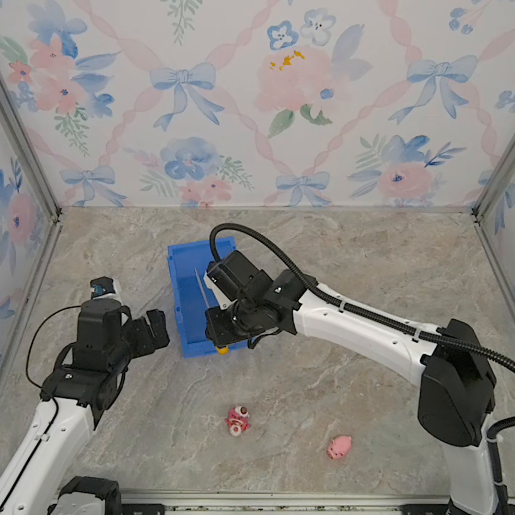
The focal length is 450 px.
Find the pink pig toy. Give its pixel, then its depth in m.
(339, 446), 0.823 m
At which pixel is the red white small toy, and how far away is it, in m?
(237, 421), 0.829 m
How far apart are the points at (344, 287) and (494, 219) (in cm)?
49.3
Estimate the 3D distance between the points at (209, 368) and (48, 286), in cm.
44.8
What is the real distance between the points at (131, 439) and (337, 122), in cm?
81.9
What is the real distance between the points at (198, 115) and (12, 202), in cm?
48.7
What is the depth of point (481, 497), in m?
0.613
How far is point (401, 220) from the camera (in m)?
1.209
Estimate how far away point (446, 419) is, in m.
0.508
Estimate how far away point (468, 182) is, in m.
1.195
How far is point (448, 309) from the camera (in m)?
1.028
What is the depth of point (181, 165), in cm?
115.3
